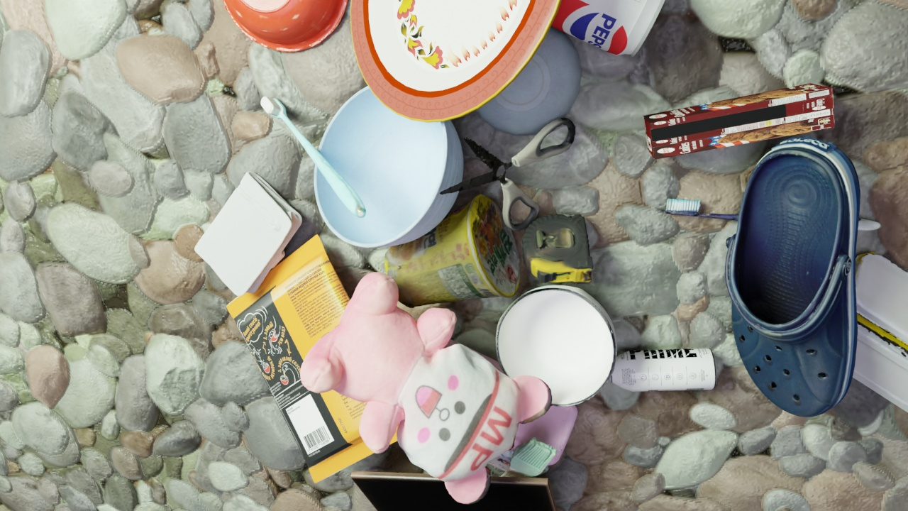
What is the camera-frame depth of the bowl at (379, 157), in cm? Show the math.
Edges: (367, 86), (367, 248)
Physical size parallel to the image plane ≈ 14.9 cm
Size in the image = 248 - 86 = 162 px
Focal length ≈ 650 px
Distance = focal length · physical size / size in the image = 650 · 14.9 / 162 = 59.8 cm
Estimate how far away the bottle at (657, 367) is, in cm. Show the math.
Edges: (612, 372), (716, 370)
Physical size parallel to the image plane ≈ 10.4 cm
Size in the image = √((716 - 612)² + (372 - 370)²) = 104 px
Distance = focal length · physical size / size in the image = 650 · 10.4 / 104 = 65.0 cm
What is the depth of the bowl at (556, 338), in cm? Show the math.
Edges: (559, 285), (559, 406)
Physical size parallel to the image plane ≈ 11.9 cm
Size in the image = 406 - 285 = 121 px
Distance = focal length · physical size / size in the image = 650 · 11.9 / 121 = 63.9 cm
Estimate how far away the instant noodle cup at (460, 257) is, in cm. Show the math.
Edges: (384, 257), (519, 257)
Physical size parallel to the image plane ≈ 13.1 cm
Size in the image = 519 - 384 = 135 px
Distance = focal length · physical size / size in the image = 650 · 13.1 / 135 = 63.1 cm
